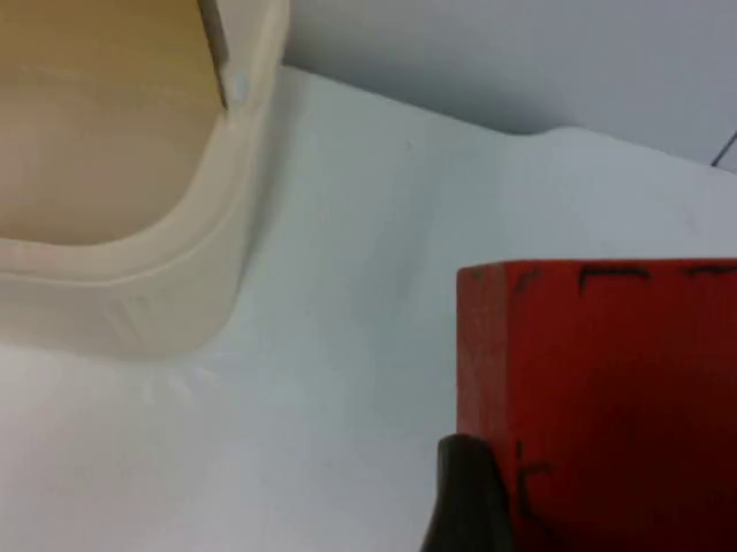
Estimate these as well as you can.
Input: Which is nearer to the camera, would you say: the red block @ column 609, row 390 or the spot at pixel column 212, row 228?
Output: The red block @ column 609, row 390.
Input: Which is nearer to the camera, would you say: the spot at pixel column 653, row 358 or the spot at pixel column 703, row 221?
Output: The spot at pixel column 653, row 358.
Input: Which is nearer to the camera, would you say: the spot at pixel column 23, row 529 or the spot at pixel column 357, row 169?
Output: The spot at pixel column 23, row 529.
